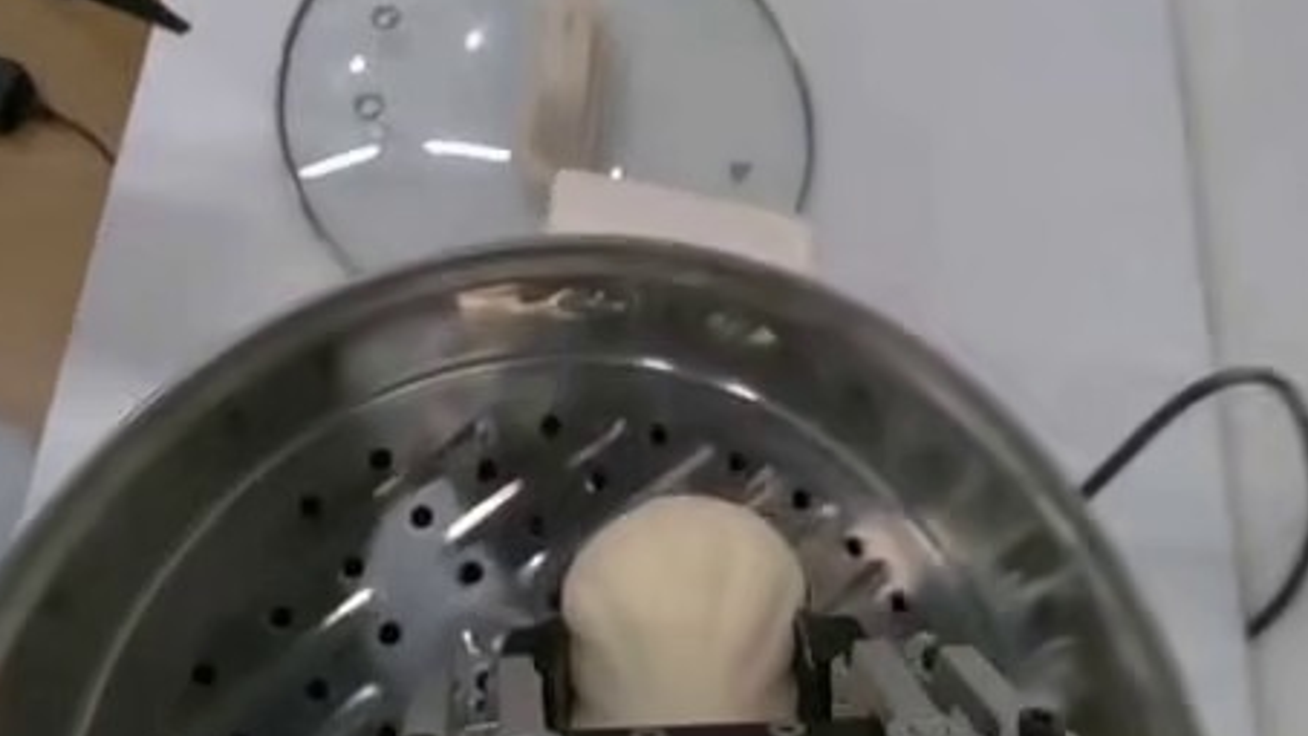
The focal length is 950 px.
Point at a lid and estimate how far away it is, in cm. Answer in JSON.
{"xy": [411, 67], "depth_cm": 49.1}
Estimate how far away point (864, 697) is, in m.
0.181
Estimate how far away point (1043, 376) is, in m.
0.498
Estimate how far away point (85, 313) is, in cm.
43.8
